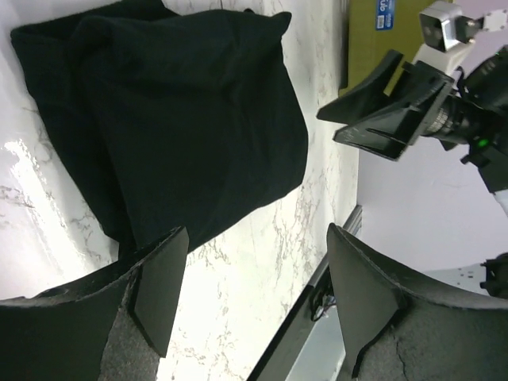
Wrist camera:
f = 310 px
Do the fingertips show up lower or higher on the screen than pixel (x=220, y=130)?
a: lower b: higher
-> a: lower
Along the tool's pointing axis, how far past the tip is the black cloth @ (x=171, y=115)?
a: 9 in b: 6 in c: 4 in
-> c: 4 in
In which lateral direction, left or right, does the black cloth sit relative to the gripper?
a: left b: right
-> a: left
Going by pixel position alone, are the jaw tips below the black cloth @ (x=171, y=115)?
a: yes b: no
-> a: yes
